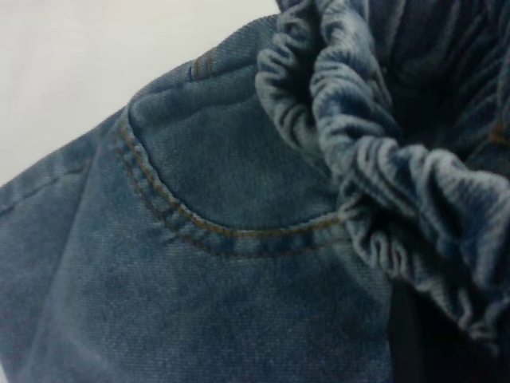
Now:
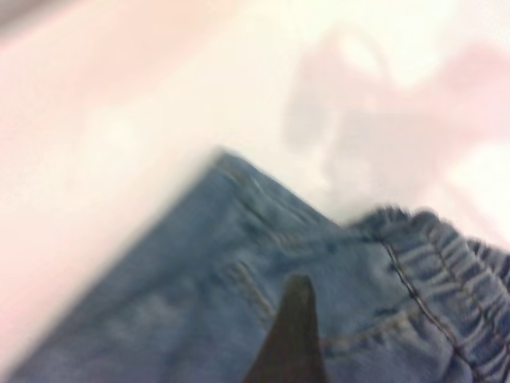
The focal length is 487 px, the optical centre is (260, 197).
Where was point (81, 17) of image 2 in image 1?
out of view
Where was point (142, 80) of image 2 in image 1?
out of view
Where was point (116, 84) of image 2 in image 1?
out of view
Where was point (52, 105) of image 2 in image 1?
out of view
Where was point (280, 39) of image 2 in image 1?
out of view
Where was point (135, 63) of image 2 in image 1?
out of view
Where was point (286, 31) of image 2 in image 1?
out of view
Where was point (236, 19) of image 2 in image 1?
out of view
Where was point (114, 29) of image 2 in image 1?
out of view
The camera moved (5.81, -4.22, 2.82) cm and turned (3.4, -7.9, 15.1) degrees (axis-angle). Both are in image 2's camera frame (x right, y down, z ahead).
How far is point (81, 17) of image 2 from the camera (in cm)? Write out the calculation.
In image 1: out of view, so can't triangulate
Estimated depth ≈ 37.1 cm
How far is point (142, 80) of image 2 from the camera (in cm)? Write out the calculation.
In image 1: out of view, so can't triangulate
Estimated depth ≈ 35.4 cm
